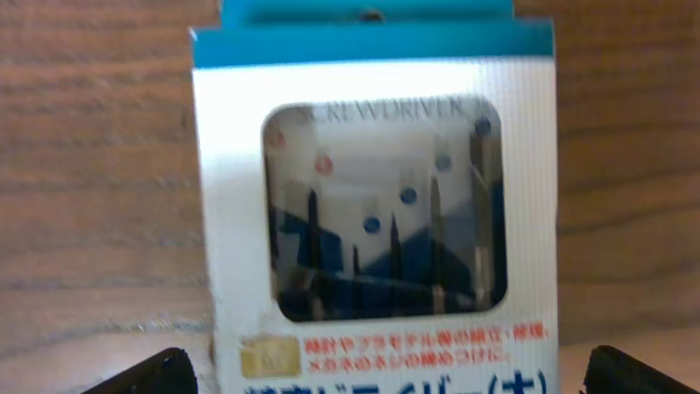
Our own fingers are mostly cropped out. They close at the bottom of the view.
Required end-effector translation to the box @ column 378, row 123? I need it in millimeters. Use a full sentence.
To bring the fingertips to the box, the gripper must move 1 millimeter left, 53 millimeters up and 27 millimeters forward.
